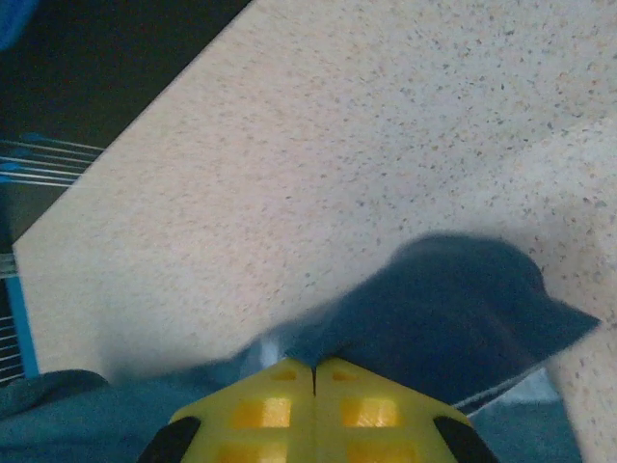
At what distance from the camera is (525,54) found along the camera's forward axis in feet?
0.75

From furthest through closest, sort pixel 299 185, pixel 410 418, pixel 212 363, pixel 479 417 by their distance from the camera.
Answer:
pixel 212 363, pixel 299 185, pixel 479 417, pixel 410 418

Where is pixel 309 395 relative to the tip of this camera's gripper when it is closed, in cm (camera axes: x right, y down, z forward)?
(-0.1, -0.5, -2.4)

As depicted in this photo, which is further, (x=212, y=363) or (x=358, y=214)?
(x=212, y=363)

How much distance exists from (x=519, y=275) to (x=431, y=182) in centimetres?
8.2

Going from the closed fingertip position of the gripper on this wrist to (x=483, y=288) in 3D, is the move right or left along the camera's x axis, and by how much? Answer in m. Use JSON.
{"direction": "right", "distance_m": 0.105}

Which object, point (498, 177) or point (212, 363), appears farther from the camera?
point (212, 363)

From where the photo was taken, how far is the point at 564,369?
224 millimetres

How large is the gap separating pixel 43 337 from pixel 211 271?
0.44 metres

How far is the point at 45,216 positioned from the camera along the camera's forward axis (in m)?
0.60

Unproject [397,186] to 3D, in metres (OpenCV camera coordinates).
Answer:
(0.064, -0.036, 0.277)

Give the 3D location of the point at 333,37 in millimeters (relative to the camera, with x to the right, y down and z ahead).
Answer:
(19, -159, 301)

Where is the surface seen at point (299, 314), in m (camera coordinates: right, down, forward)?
(-0.009, 0.070, 0.331)

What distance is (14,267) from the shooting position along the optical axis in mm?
734

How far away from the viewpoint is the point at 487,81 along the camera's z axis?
0.24 metres

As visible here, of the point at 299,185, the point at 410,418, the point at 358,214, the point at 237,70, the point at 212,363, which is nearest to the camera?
the point at 410,418

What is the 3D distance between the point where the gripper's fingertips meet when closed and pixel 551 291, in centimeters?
19.7

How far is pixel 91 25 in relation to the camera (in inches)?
12.47

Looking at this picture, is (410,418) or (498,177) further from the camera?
(498,177)

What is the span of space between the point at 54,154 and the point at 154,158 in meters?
0.15

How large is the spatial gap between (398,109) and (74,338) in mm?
570

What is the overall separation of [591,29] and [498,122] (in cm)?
6.4

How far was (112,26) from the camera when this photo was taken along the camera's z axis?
1.065 ft

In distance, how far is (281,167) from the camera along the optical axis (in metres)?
0.34

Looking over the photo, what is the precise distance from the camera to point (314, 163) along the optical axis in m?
0.32

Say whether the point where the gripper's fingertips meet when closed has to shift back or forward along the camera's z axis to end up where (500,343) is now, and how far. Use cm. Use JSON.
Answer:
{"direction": "forward", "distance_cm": 11.6}

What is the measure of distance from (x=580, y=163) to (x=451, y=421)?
0.22 m
